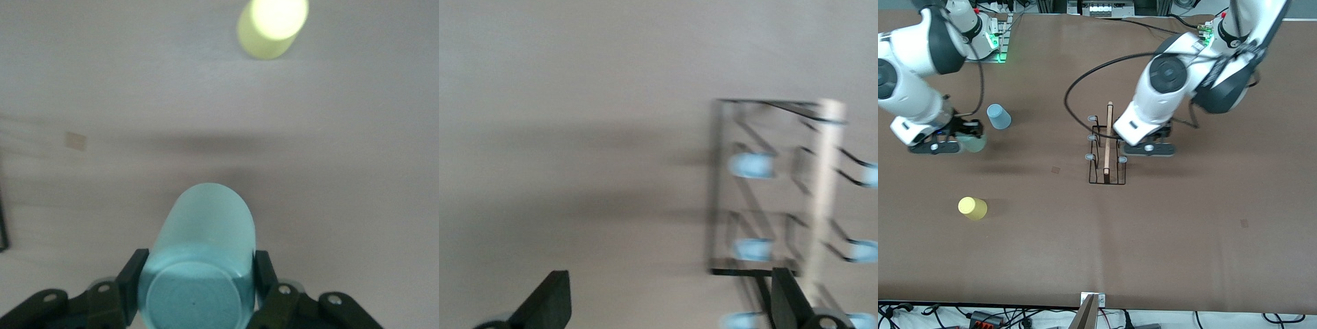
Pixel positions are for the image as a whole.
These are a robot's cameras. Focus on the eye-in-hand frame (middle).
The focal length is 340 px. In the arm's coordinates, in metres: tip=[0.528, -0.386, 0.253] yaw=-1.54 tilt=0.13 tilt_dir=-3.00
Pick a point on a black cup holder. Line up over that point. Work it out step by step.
Black cup holder: at (797, 205)
Where the gripper would land: (682, 151)
Offset right in the image ~ 0.144 m
Offset up in the image ~ -0.074 m
Image right, in the arm's axes = (cos(yaw), sin(yaw)) = (cos(-1.54), sin(-1.54)) = (0.031, -1.000)
Image up, in the arm's axes = (-sin(yaw), cos(yaw)) = (1.000, 0.031)
Move = offset right * image right + offset up * image up = 0.144 * (0.031, -1.000) + (-0.074) * (1.000, 0.031) = (-0.070, -0.146) m
Target = tip + move = (0.528, -0.386) + (-0.070, -0.146) = (0.458, -0.532) m
Distance to move = sqrt((-0.070)**2 + (-0.146)**2) = 0.162 m
Lined up before moving (within 0.02 m)? 0.162 >= 0.02, so no
